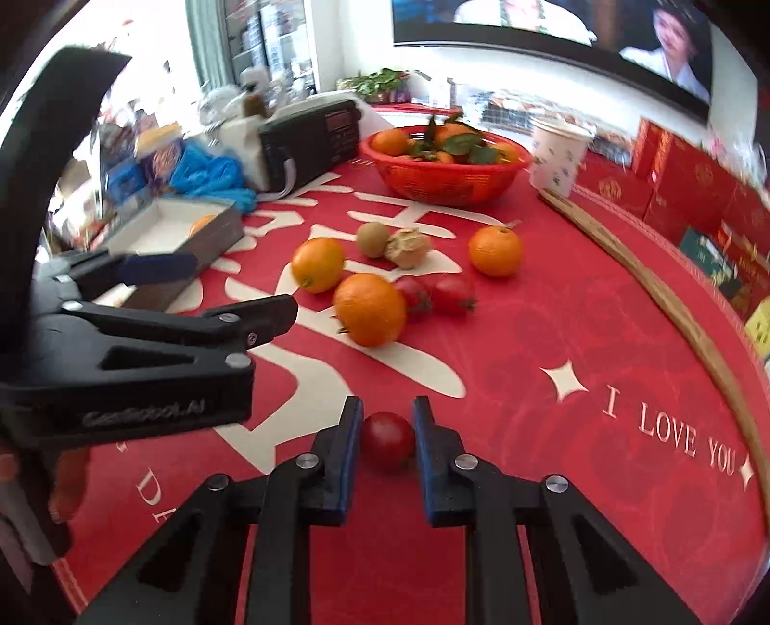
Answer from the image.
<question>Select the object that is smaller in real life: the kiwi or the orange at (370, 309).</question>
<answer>the kiwi</answer>
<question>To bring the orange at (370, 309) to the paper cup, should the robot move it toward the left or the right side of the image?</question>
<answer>right</answer>
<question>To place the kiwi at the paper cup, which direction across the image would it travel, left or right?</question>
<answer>right</answer>
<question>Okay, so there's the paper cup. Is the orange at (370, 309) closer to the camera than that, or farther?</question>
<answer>closer</answer>
